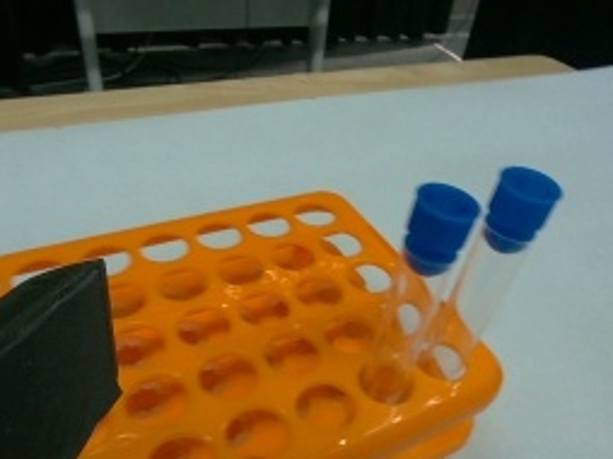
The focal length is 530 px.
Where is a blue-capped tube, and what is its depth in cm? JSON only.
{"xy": [445, 211], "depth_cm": 12.4}
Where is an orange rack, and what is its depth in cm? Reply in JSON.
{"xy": [242, 443], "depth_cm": 15.2}
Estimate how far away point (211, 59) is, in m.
2.115
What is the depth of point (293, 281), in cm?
20.0
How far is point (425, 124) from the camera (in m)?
0.434
